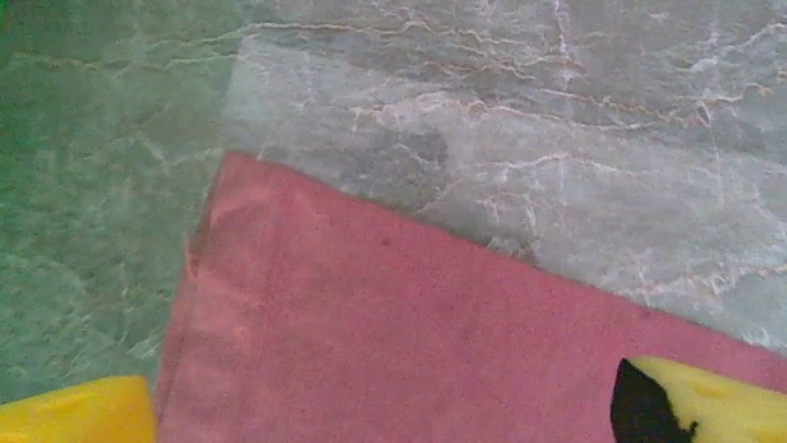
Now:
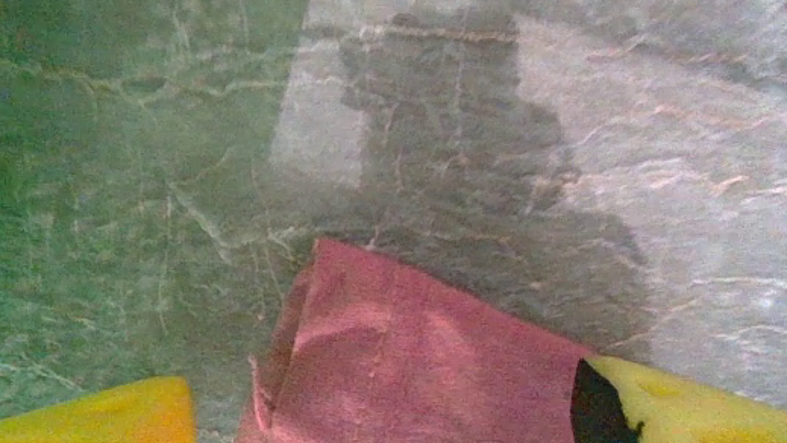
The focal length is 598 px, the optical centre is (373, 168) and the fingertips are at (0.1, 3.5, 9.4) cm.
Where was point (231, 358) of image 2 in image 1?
[172, 239]
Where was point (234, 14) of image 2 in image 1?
[172, 20]
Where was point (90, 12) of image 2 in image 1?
[82, 23]
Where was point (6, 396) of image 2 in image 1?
[17, 281]
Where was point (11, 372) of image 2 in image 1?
[21, 263]
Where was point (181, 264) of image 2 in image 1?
[138, 178]
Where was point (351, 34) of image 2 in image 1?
[242, 28]
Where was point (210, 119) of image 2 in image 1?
[157, 84]
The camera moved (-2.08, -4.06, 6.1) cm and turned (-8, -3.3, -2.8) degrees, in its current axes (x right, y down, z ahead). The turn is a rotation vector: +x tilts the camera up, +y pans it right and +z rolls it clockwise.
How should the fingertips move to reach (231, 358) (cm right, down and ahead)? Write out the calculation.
Match in image 1: (172, 239)
Lens distortion: small
Without the rotation = (172, 239) rotated by (8, 3.3, 2.8) degrees = (210, 146)
Disparity in y = 146 - 358 = -212 px
Pixels from centre = 146 - 168 = -22 px
Depth = (focal length × move down - pixels from centre × move ahead) / disparity = (598 × (-4.06) - (-22) × 6.1) / (-212) = (-2427.88 - (-134.2)) / (-212) = -2293.68 / (-212) = 10.8 cm
Right of the camera = (x - centre x) × depth / focal length = (231 - 373) × 10.8 / 598 = -2.6 cm
Down from the camera = (y - centre y) × depth / focal length = (358 - 168) × 10.8 / 598 = 3.4 cm
Offset = (right, down, depth) - fingertips = (-2.6, 3.4, 10.8) - (0.1, 3.5, 9.4) = (-2.7, -0.1, 1.4) cm
Would closing now pinch that exact spot? maybe
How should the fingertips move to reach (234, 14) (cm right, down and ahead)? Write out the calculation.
Match in image 1: (172, 20)
Lens distortion: small
Without the rotation = (172, 20) rotated by (8, 3.3, 2.8) degrees = (211, -78)
Disparity in y = -78 - 14 = -92 px
Pixels from centre = -78 - 168 = -246 px
Depth = (focal length × move down - pixels from centre × move ahead) / disparity = (598 × (-4.06) - (-246) × 6.1) / (-92) = (-2427.88 - (-1500.6)) / (-92) = -927.28 / (-92) = 10.1 cm
Right of the camera = (x - centre x) × depth / focal length = (234 - 373) × 10.1 / 598 = -2.3 cm
Down from the camera = (y - centre y) × depth / focal length = (14 - 168) × 10.1 / 598 = -2.6 cm
Offset = (right, down, depth) - fingertips = (-2.3, -2.6, 10.1) - (0.1, 3.5, 9.4) = (-2.4, -6.1, 0.7) cm
Would closing now pinch that exact spot? no
